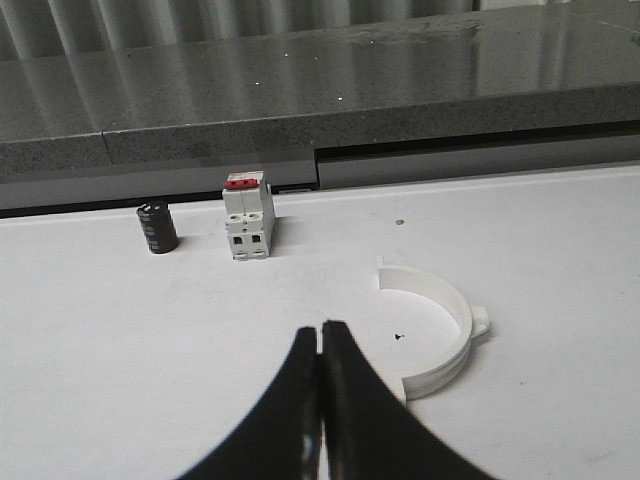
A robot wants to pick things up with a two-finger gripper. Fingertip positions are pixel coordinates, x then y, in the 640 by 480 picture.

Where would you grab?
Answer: [[442, 327], [500, 324]]

